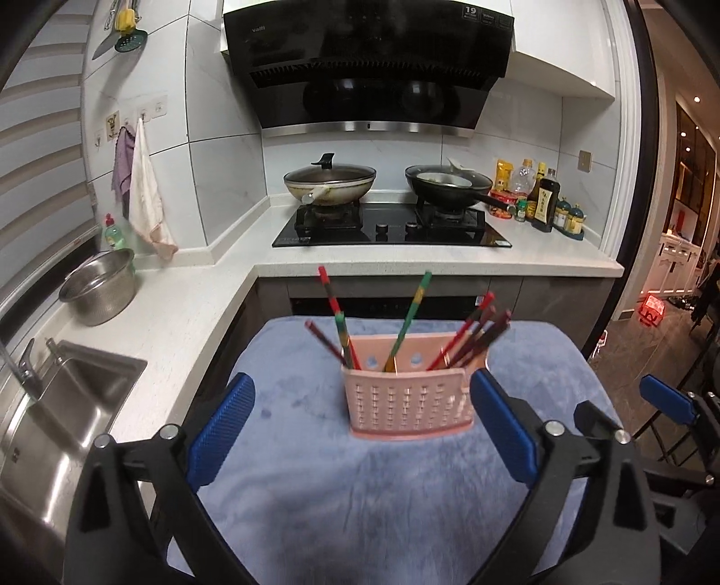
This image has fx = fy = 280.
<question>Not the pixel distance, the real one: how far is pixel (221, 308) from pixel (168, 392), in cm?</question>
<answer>23.6 centimetres.</answer>
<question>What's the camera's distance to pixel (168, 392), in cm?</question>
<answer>35.0 centimetres.</answer>
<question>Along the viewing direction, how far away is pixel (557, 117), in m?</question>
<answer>0.906 metres.</answer>
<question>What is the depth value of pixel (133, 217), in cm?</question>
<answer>56.8 centimetres.</answer>
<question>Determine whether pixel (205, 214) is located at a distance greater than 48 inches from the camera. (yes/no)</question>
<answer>No.</answer>
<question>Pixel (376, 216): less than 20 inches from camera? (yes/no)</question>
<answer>No.</answer>
